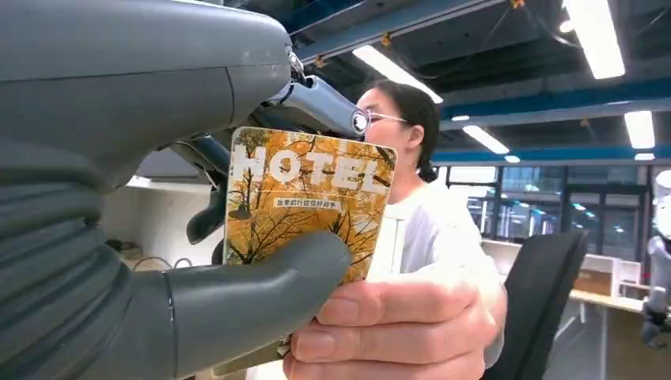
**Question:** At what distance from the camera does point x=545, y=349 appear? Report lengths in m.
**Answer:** 0.569 m

